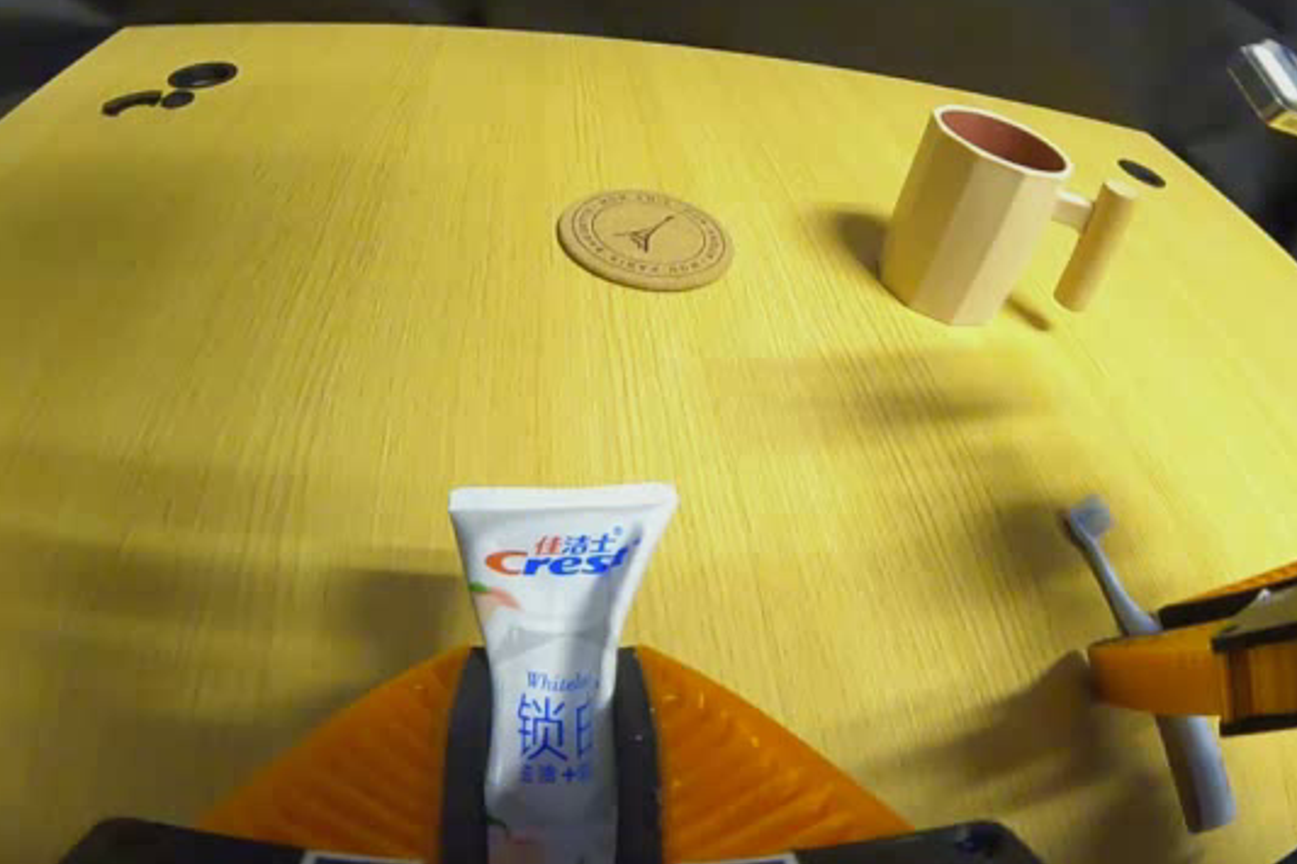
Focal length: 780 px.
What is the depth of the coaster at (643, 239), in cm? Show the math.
True size ≈ 9.6 cm
Opposite edges: (558, 240), (731, 240)
Size in the image = 731 - 558 = 173 px
Distance = focal length · true size / size in the image = 780 · 9.6 / 173 = 43.3 cm
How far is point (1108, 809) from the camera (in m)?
0.164
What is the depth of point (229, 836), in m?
0.063
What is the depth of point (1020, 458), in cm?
30.0
